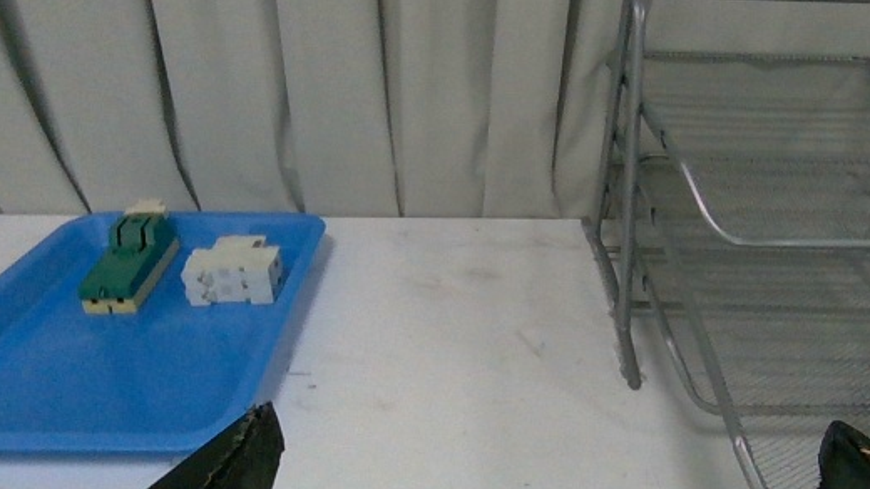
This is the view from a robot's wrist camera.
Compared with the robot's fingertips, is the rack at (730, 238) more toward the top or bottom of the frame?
top

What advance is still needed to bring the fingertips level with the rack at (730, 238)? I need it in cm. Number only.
25.0

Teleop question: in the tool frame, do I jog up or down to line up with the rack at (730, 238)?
down

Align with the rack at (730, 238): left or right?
right

